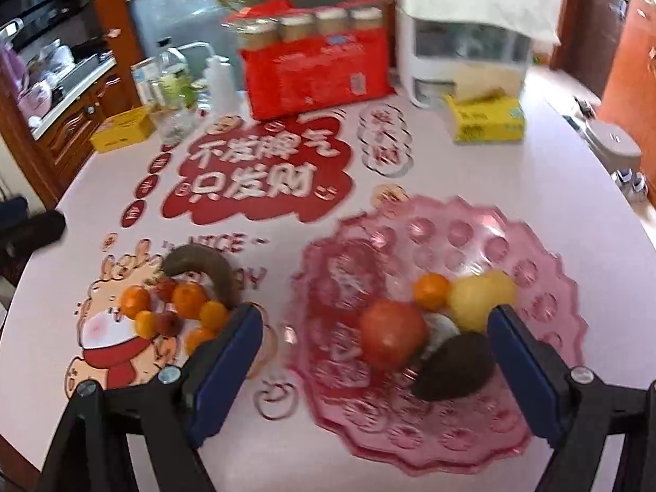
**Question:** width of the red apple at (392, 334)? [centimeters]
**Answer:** around 6.0 centimeters

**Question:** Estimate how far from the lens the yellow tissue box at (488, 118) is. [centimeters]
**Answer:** around 50.6 centimeters

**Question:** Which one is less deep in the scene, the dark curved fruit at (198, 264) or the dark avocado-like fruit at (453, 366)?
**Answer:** the dark avocado-like fruit

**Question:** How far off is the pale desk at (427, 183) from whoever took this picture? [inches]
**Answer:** around 18.7 inches

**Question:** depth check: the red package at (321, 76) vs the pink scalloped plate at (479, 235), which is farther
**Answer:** the red package

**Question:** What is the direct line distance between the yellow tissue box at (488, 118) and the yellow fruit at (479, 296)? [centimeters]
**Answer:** around 35.1 centimeters

